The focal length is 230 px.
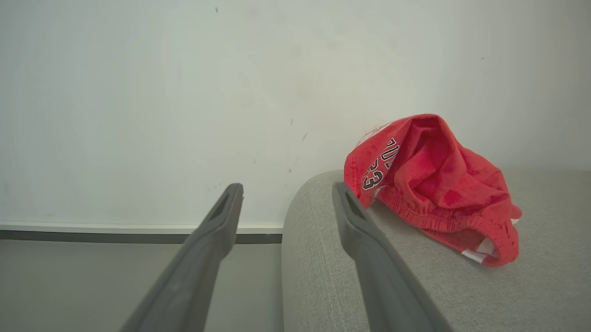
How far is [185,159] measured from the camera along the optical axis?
0.542m

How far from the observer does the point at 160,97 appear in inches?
18.56

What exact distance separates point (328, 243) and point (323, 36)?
0.398 m

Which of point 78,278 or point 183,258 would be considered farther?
point 78,278

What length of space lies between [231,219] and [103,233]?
768 millimetres

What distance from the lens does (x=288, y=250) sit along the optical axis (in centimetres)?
37.0

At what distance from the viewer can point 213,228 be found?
0.085 meters

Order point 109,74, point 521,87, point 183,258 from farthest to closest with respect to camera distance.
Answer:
point 521,87, point 109,74, point 183,258

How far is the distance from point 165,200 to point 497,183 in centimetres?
68.0

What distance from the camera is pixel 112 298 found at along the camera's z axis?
0.511 m

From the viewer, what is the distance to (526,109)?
0.538 metres

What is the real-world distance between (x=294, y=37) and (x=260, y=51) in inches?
2.85

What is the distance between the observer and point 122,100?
46.7cm

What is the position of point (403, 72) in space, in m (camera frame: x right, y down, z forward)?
(0.229, -0.239, 0.481)

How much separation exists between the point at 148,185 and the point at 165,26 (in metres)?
0.367

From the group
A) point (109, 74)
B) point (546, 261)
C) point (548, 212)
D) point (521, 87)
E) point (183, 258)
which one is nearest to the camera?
point (183, 258)

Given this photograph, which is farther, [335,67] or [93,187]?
[93,187]

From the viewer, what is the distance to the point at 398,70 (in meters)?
0.479

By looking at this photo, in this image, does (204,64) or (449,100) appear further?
(449,100)

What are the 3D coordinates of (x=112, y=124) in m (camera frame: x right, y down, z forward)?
(-0.415, -0.131, 0.490)

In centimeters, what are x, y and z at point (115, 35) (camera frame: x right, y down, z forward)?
(-35.1, -28.3, 41.0)

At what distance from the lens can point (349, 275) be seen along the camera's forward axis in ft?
0.770

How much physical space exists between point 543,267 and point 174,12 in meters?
0.657
